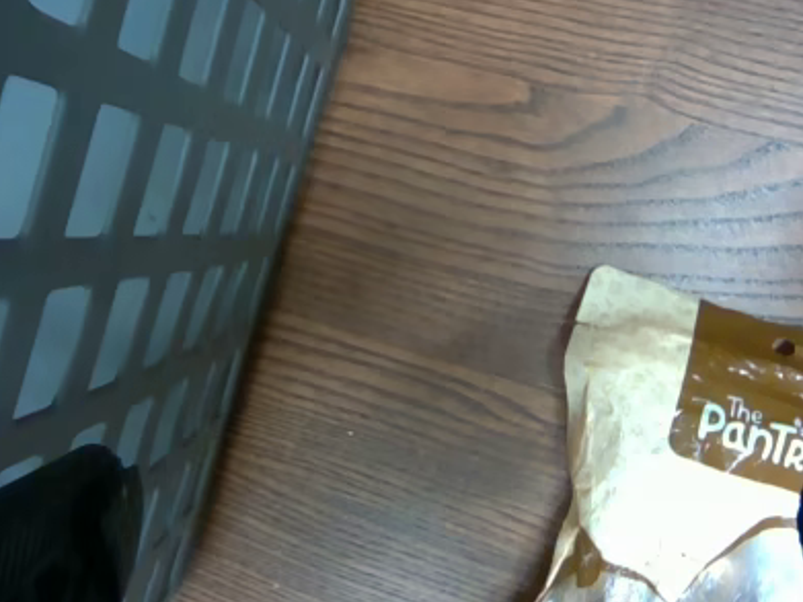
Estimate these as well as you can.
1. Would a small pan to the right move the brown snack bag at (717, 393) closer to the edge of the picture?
no
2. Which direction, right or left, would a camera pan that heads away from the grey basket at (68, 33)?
right
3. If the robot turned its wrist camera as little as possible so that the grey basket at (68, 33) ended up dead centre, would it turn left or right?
left
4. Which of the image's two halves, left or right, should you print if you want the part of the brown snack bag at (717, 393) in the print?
right
